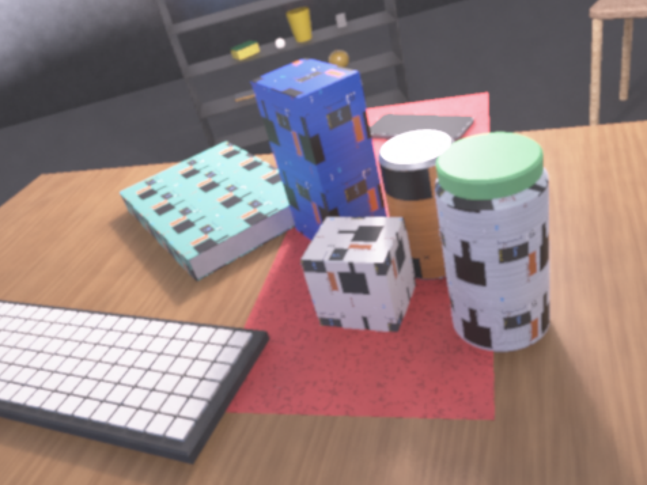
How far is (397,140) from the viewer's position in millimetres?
506

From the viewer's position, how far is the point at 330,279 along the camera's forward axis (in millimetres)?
475

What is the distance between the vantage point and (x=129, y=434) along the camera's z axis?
442mm

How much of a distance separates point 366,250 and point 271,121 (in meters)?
0.183

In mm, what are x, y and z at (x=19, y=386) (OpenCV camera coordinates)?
(-271, 128, 515)

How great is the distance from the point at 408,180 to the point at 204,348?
225 millimetres

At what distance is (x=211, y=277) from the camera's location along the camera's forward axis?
24.40 inches

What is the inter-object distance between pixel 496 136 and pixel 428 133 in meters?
0.105

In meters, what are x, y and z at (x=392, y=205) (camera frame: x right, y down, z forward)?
(0.059, -0.032, 0.502)

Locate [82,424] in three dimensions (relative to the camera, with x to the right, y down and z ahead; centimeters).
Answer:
(-19.3, 14.6, 46.3)

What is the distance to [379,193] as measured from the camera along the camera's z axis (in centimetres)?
57.8

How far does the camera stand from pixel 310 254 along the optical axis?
1.567 feet

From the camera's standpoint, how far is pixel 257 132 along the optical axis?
242.6 cm

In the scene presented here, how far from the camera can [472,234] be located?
1.258 ft

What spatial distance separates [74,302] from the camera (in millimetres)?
642

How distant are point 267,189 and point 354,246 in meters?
0.249

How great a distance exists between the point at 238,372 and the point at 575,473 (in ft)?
0.839
